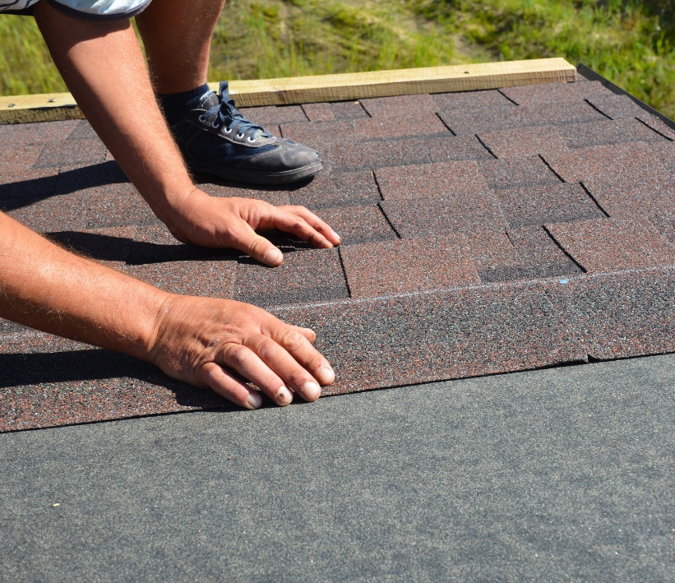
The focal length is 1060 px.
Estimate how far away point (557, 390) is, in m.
1.256
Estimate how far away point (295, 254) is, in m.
1.545
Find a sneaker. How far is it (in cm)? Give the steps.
Pixel: (240, 145)
Endpoints: (177, 122), (316, 173)
Size in the image = sqrt((316 - 177)**2 + (173 - 122)**2) = 148 px
Actual size ~ 25.0 cm
Distance = focal length * actual size / size in the image = 1060 * 25.0 / 148 = 179.1 cm
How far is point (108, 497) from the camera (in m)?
1.156
